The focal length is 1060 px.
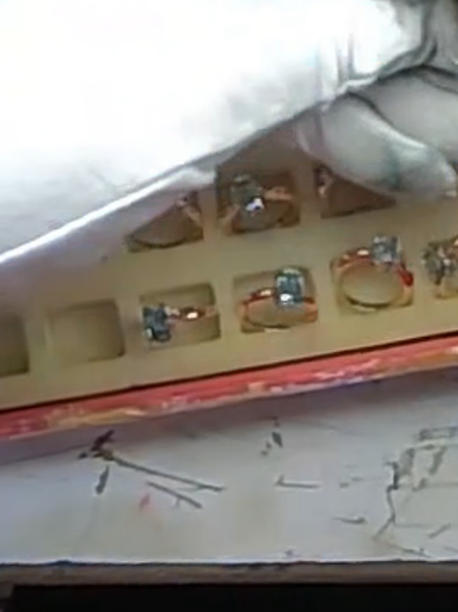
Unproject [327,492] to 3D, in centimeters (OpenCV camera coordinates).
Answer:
(2.7, 5.1, 29.0)

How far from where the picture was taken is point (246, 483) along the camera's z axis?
291 millimetres

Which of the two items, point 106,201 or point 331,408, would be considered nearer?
point 106,201

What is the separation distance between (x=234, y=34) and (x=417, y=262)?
103 mm

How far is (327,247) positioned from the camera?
0.271 m

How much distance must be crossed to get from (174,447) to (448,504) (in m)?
0.077

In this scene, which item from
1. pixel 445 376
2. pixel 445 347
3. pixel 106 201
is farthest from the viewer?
pixel 445 376

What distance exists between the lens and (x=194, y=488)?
0.291 metres

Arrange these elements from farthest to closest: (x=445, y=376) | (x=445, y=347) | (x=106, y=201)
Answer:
1. (x=445, y=376)
2. (x=445, y=347)
3. (x=106, y=201)

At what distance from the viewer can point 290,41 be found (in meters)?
0.193

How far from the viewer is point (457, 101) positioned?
0.720ft

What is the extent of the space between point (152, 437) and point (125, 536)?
0.028 m

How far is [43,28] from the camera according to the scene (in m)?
0.172

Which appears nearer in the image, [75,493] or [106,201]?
[106,201]

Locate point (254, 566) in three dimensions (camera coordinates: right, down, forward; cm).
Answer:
(0.7, 7.2, 29.0)

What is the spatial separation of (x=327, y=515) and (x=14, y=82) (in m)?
0.162

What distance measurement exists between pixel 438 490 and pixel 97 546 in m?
0.095

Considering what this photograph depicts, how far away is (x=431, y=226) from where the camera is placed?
0.270 meters

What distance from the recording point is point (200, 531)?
0.955 feet

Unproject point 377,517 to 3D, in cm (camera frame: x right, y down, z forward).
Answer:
(4.1, 5.8, 28.9)

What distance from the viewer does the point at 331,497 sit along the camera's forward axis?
0.951 feet

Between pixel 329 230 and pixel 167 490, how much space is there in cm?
8.4
